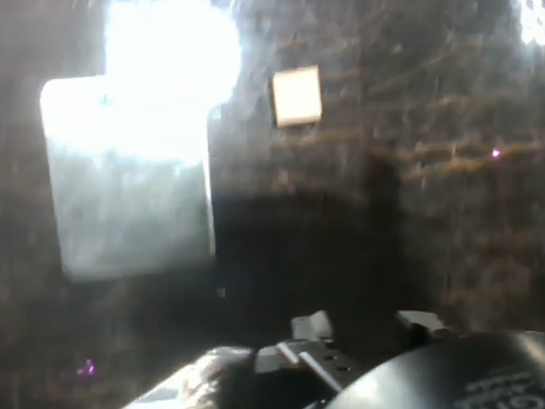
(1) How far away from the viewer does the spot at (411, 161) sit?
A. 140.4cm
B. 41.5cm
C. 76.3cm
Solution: B
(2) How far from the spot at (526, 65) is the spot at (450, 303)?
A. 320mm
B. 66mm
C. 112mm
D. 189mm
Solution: D
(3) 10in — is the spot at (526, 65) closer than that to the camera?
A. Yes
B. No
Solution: B
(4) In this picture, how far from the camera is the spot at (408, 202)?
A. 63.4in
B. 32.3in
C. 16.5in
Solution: C
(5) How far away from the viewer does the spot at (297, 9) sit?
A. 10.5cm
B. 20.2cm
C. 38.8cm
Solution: C
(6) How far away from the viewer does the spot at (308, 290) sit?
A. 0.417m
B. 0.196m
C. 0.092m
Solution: A
